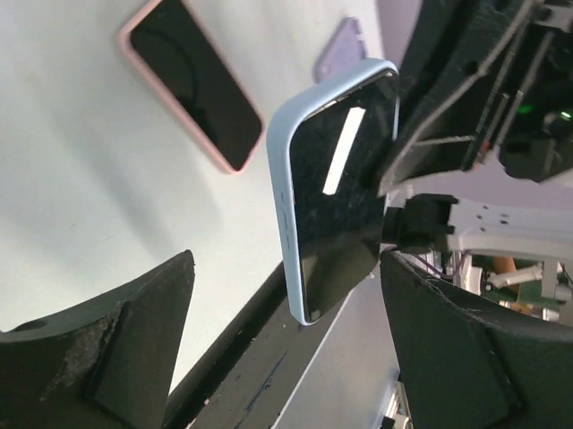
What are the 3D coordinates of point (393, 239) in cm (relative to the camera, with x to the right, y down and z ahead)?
(16.2, 3.6, 54.6)

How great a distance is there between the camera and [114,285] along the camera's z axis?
251 mm

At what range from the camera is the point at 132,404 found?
9.1 cm

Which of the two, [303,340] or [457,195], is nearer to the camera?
[303,340]

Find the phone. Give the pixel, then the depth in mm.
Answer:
(345,188), 173 mm

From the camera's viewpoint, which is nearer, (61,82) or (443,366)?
(443,366)

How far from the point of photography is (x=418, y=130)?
184 millimetres

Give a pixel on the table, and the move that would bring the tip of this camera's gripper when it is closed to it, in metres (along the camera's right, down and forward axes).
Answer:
(81, 206), offset (-0.136, -0.025, 0.080)

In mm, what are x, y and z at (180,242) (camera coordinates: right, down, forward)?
(-93, 22, 298)

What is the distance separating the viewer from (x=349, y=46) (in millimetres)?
529

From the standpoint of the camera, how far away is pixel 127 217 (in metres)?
0.257

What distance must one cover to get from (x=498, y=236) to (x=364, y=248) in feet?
1.065

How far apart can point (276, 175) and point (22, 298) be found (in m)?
0.177

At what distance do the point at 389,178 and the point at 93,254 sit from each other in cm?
19.9

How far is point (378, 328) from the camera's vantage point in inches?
28.04

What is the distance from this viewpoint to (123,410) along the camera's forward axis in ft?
0.284

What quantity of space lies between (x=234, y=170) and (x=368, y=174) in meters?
0.178

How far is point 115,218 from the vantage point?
0.249 metres

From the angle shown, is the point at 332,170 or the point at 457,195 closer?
the point at 332,170
